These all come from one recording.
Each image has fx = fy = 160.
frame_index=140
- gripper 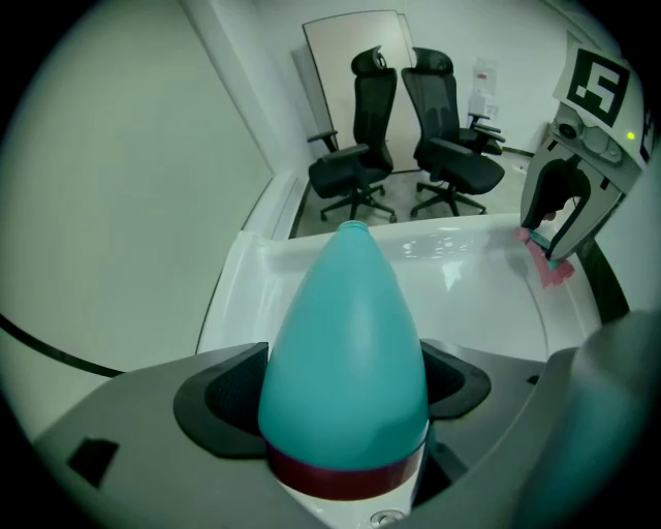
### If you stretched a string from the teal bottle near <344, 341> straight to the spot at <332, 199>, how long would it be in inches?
~65in.

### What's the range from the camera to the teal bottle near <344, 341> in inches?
~3in.

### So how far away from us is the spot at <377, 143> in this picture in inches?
~34in.

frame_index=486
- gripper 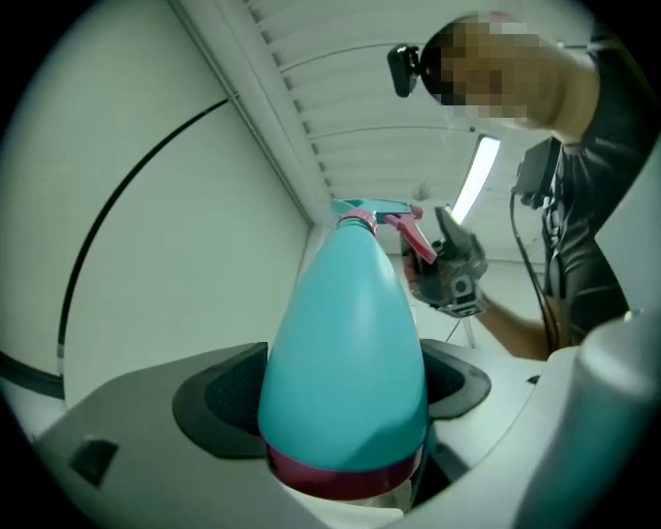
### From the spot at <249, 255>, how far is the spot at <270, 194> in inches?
~25in.

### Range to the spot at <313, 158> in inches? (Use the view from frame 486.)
~61in.

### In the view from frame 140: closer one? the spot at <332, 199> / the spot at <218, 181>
The spot at <218, 181>.

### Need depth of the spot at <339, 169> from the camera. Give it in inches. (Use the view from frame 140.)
~37in.

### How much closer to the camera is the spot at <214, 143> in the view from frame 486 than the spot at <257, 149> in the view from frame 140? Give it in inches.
15in.

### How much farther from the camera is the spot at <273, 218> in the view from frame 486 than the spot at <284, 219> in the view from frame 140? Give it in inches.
8in.

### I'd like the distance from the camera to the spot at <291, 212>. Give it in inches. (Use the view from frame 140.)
~54in.

